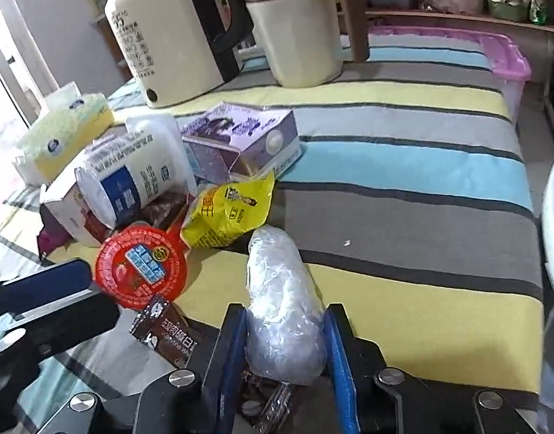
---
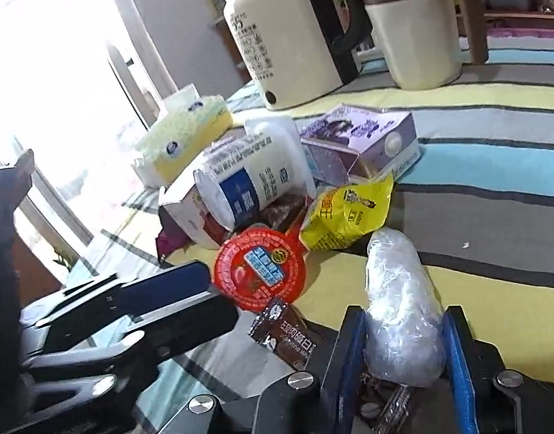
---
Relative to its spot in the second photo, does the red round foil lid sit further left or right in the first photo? left
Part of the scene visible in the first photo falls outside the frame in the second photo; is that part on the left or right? right
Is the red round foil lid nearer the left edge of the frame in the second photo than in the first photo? no
